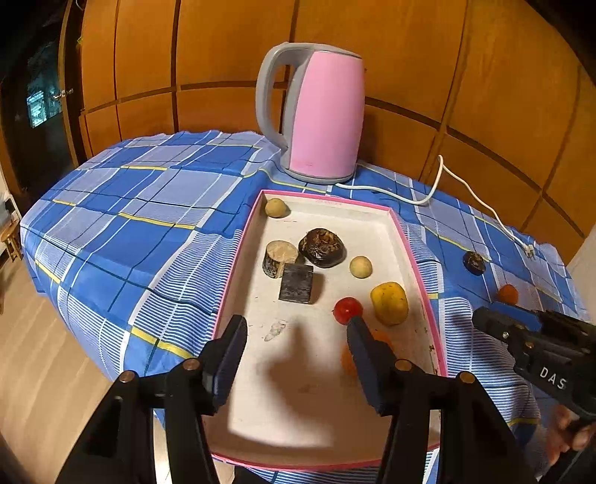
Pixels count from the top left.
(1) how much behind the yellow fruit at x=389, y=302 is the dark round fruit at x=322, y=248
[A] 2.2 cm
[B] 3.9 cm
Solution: B
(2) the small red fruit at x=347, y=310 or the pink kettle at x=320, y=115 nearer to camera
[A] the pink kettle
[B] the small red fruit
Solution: B
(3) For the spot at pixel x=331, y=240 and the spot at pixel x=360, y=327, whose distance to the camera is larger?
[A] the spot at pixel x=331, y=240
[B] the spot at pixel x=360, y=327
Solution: A
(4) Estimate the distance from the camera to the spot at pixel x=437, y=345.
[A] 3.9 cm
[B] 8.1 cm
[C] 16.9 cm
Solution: C
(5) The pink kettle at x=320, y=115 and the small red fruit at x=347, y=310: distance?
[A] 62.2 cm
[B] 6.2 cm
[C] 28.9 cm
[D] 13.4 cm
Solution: C
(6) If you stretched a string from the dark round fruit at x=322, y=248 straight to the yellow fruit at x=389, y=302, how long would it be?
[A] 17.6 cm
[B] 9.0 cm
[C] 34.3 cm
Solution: B
